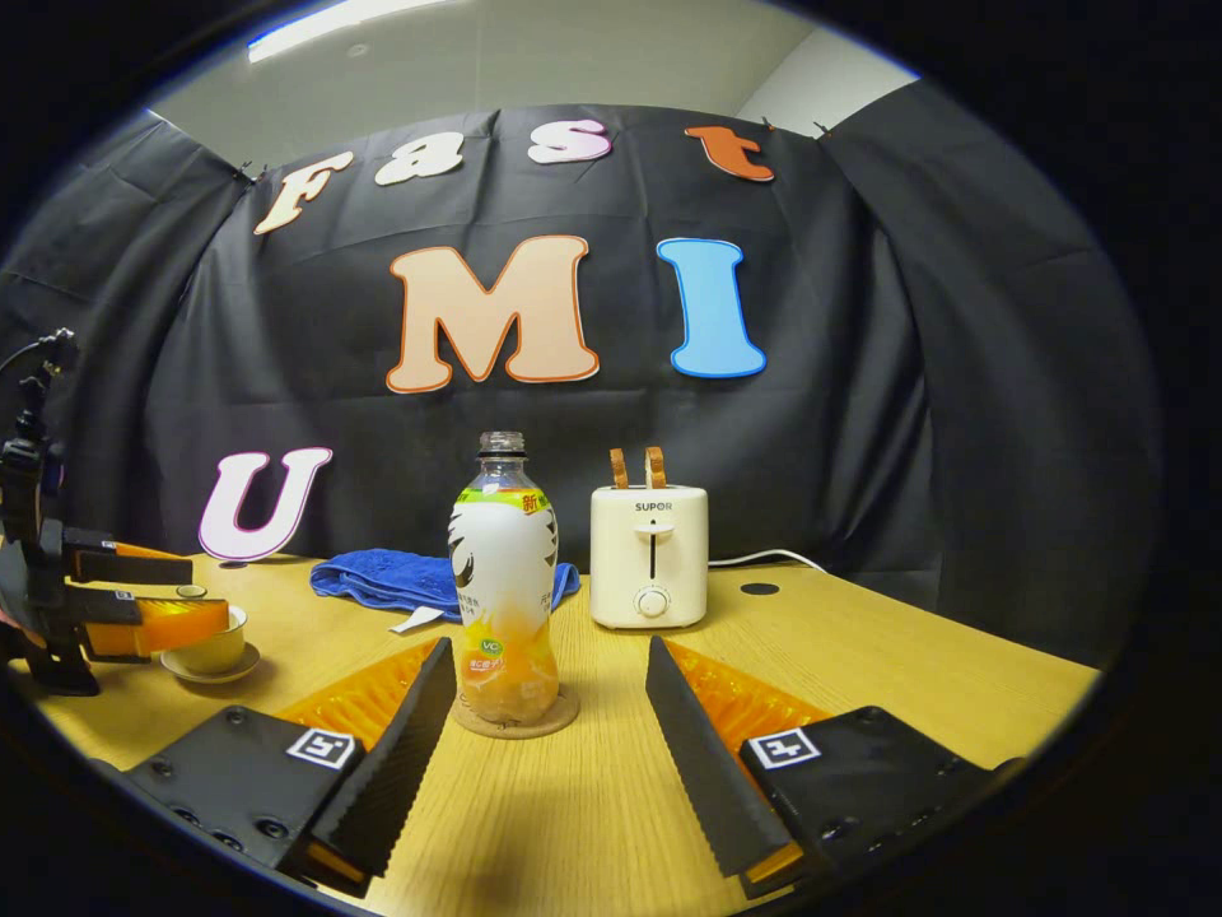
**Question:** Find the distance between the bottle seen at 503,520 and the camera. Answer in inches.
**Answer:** Around 8.5 in.

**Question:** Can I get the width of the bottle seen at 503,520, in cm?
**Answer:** roughly 5.7 cm

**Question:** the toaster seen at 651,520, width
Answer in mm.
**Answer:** Around 126 mm across.

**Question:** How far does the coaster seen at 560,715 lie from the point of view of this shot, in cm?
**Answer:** That's 25.0 cm.

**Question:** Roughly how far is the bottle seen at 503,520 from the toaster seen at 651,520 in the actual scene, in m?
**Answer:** They're about 0.229 m apart.

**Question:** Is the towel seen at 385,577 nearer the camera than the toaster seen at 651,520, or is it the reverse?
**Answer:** Closer: the toaster

